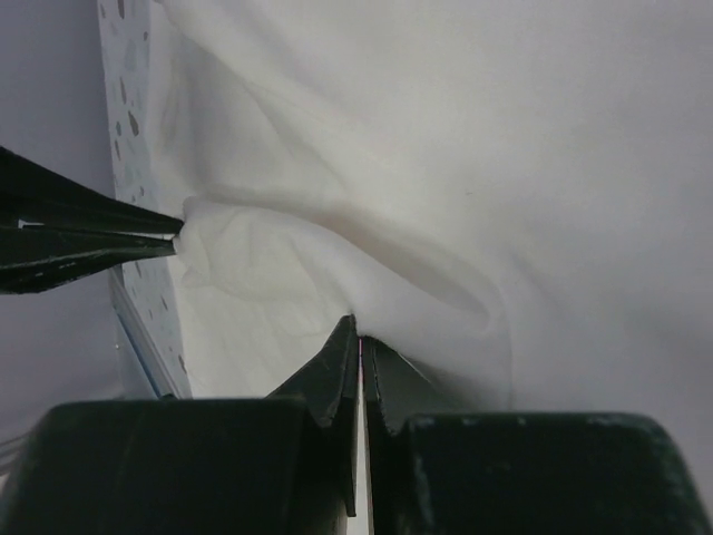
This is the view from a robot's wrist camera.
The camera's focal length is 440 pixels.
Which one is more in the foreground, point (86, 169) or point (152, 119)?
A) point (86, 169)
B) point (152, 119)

B

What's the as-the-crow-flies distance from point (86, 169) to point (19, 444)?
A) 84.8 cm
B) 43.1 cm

B

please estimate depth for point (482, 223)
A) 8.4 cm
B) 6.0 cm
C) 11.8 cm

C

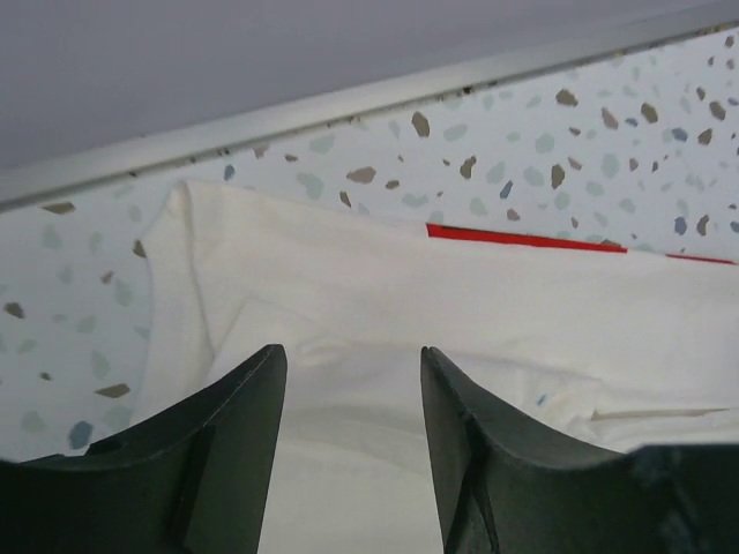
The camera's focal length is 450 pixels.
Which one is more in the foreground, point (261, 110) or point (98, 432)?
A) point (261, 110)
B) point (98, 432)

B

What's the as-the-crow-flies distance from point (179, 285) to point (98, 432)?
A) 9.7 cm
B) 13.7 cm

A

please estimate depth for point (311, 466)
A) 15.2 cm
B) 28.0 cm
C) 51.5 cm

B

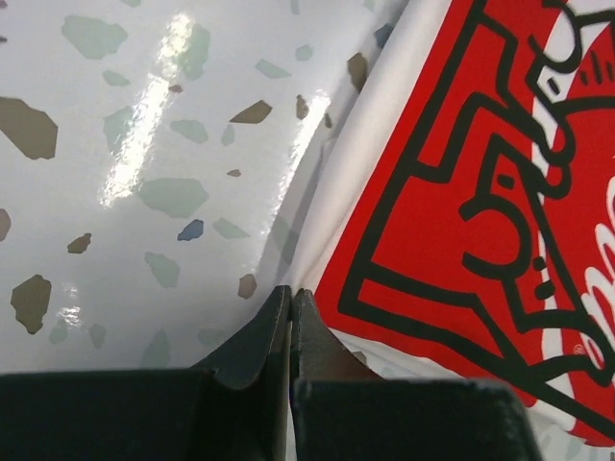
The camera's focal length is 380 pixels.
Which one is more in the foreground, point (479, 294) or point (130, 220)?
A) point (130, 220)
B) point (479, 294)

A

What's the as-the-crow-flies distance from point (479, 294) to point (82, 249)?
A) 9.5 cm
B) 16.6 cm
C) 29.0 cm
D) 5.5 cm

B

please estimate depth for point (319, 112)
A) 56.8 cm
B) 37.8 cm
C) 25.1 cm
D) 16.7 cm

D

